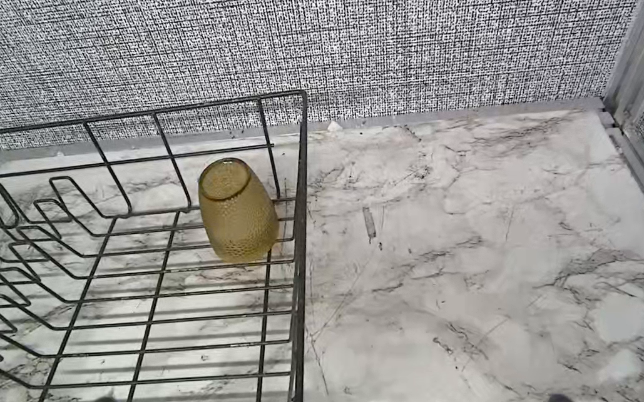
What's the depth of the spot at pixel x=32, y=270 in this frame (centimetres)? Around 48.6 cm.
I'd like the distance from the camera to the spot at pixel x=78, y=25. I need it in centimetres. Around 52.9 cm.
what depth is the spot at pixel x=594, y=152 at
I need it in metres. Around 0.479 m.
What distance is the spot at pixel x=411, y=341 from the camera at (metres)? Around 0.377 m.
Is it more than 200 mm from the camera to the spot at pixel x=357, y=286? Yes.
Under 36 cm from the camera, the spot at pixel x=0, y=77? No.
